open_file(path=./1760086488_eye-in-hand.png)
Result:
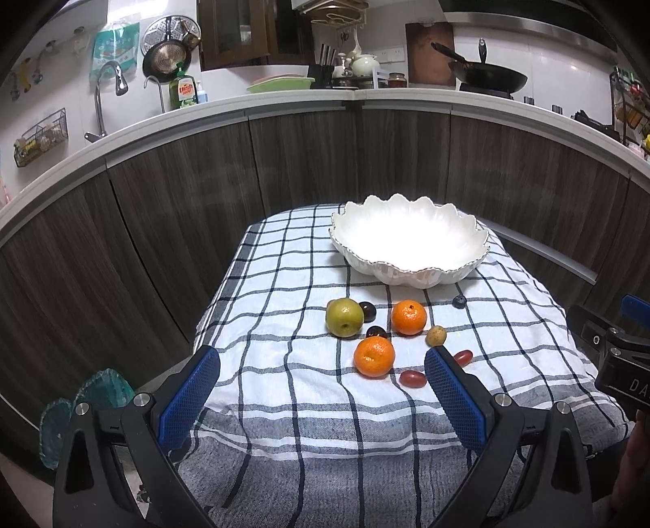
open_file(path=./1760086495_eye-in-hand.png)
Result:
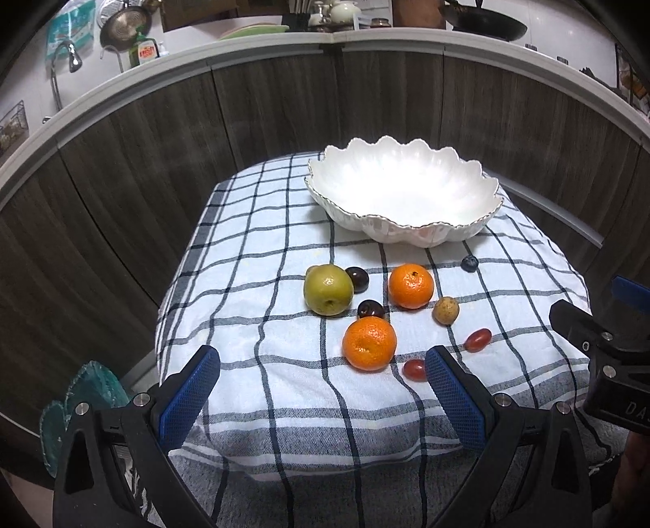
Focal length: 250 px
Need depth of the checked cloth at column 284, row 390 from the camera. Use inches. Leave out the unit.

8

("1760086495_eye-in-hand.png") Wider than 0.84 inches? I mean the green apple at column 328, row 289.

yes

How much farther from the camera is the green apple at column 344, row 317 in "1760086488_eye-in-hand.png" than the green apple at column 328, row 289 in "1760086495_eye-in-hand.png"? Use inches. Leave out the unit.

3

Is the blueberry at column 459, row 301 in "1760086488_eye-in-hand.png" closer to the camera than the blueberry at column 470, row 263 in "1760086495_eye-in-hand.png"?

no

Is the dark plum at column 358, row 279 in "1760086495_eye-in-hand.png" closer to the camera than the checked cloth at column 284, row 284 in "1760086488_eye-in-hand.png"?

yes

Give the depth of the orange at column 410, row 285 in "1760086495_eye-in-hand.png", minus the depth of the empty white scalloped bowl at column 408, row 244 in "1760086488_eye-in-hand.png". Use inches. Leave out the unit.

-10

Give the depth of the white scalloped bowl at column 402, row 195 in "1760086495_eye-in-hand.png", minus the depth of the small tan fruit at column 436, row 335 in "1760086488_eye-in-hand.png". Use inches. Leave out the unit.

4

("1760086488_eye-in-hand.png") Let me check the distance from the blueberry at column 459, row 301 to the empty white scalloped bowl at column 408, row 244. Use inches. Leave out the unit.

7

